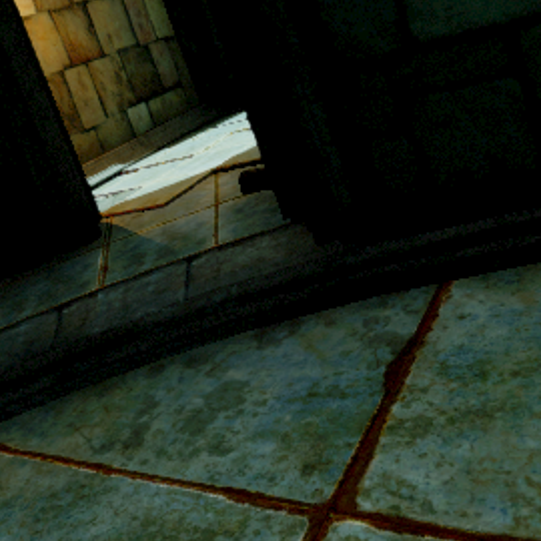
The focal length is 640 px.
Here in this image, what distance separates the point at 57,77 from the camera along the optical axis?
22.5ft

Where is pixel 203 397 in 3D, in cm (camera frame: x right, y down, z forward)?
(-26, 43, 236)

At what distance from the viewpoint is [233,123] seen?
8039mm

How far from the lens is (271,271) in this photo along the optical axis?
305cm

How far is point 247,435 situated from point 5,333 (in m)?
1.94

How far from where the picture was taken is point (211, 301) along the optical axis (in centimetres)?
278

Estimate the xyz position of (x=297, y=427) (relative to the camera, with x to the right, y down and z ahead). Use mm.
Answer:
(61, 447, 2049)

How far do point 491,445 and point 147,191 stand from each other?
14.3 ft

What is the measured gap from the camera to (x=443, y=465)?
68.7 inches

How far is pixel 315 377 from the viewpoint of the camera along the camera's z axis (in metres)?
2.26

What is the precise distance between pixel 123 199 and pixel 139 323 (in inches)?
128

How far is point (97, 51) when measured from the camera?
7.40 metres

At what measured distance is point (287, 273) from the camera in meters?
2.78

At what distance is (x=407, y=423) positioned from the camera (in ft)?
6.31

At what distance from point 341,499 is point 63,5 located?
6.93 metres

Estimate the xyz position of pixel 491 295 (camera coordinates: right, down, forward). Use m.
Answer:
(0.74, 0.06, 2.40)

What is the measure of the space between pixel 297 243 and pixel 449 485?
1.74m

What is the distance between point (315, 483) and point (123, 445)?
0.74 m
